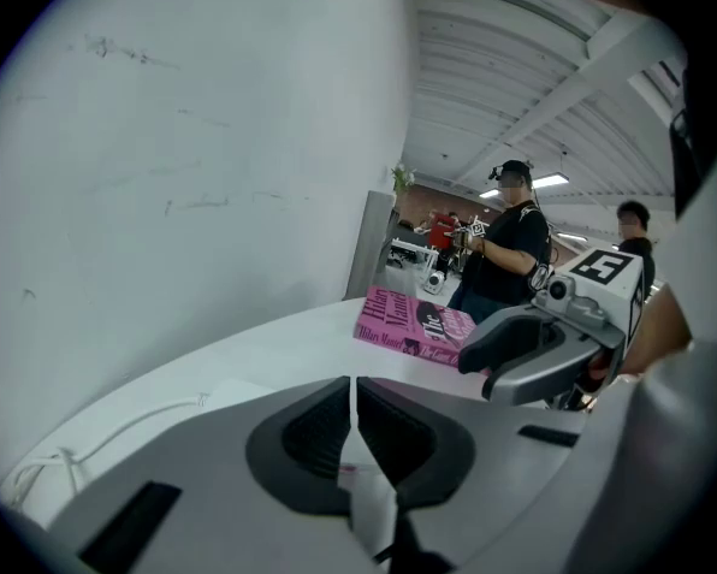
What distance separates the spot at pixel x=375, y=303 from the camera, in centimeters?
roughly 33.0 cm
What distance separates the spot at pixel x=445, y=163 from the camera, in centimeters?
roughly 372.9 cm
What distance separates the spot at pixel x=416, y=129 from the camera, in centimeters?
roughly 260.2 cm
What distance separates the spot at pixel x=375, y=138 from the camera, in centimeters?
roughly 69.3 cm
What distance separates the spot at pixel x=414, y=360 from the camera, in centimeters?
roughly 26.0 cm
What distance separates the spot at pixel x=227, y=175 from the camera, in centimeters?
roughly 18.2 cm
